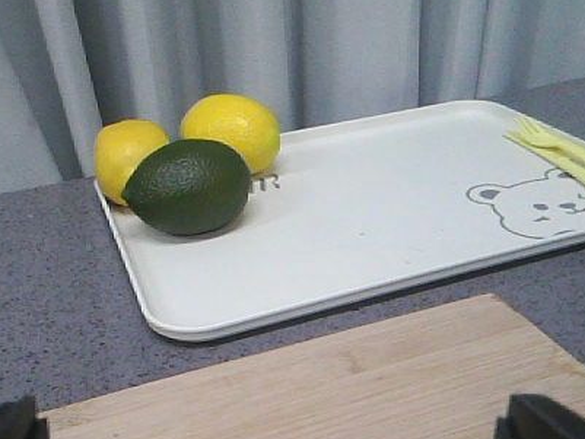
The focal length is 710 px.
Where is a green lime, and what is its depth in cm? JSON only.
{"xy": [188, 188], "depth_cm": 46.3}
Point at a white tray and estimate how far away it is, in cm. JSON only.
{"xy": [387, 203], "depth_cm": 52.8}
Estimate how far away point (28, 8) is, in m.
0.56
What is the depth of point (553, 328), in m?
0.39
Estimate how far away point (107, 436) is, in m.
0.32
